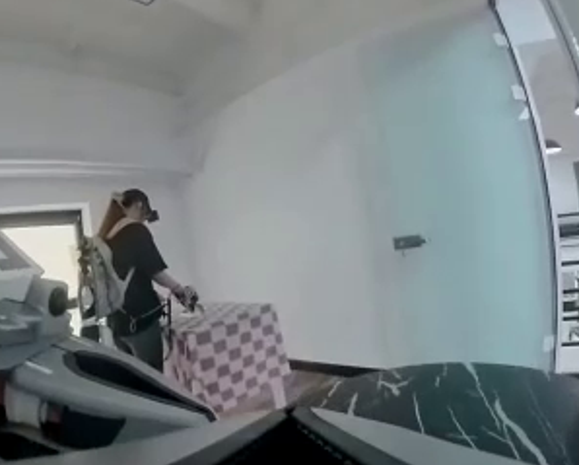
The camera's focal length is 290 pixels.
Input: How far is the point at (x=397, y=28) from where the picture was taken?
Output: 169cm.
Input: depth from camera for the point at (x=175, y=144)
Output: 298cm.
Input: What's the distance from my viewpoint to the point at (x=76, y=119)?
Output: 226cm.
